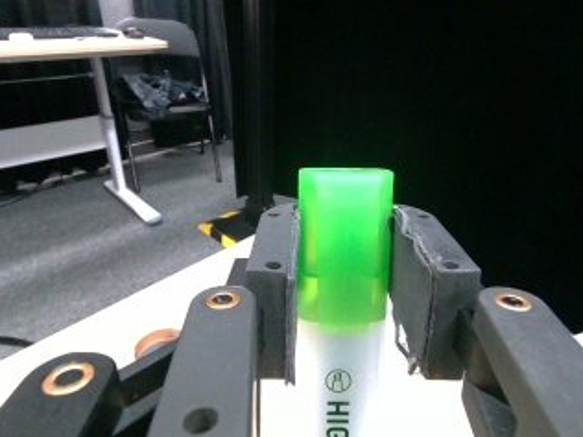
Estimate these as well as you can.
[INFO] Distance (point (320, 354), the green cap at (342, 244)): 3.1 centimeters.
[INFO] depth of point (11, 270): 152.3 centimeters.
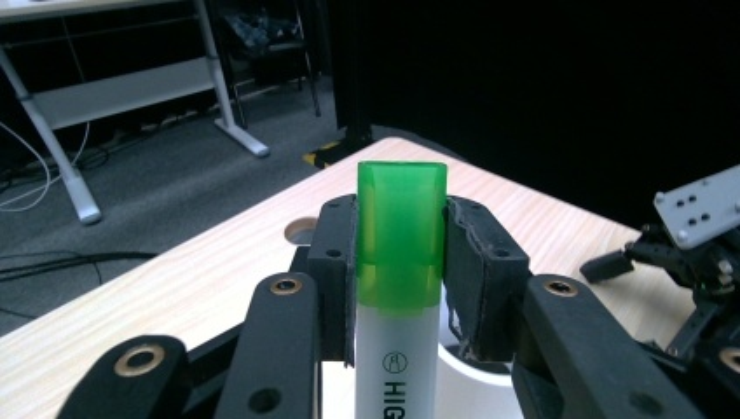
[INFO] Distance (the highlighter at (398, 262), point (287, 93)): 270.9 centimeters.
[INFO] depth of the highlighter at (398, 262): 9.3 centimeters.
